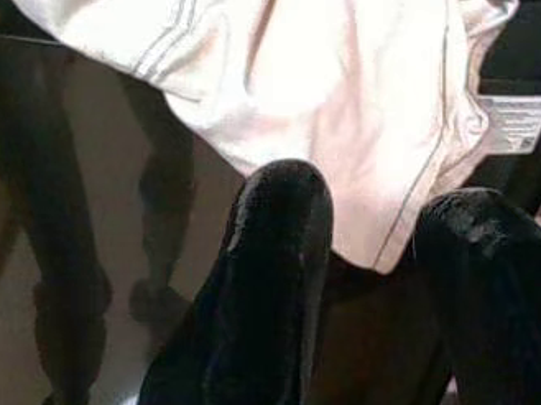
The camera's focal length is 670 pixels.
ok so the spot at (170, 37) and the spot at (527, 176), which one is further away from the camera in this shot spot at (527, 176)
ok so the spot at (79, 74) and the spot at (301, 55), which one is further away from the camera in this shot spot at (79, 74)
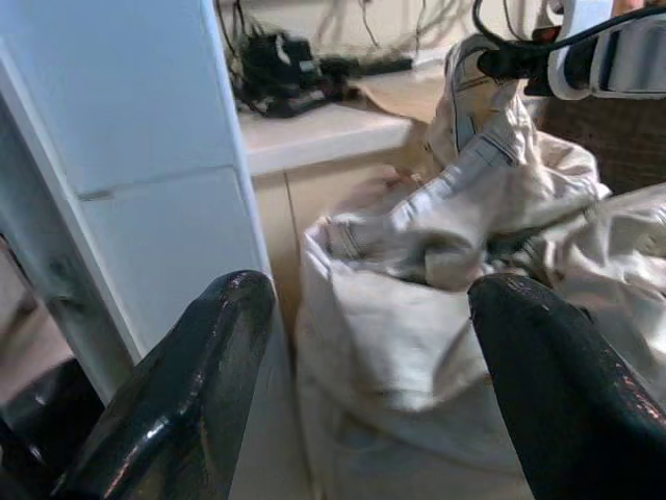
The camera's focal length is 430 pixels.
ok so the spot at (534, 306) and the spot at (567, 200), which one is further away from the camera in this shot spot at (567, 200)
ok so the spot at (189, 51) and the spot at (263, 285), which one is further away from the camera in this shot spot at (189, 51)
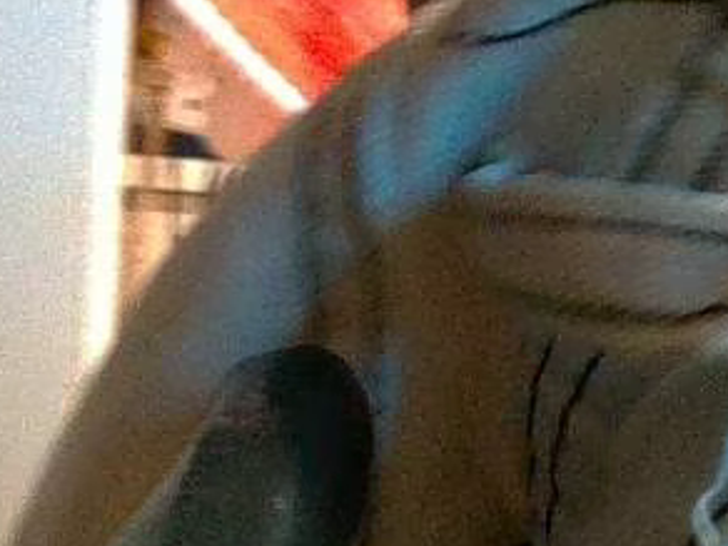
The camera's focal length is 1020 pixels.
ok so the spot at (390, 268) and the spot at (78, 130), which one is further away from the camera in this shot spot at (78, 130)
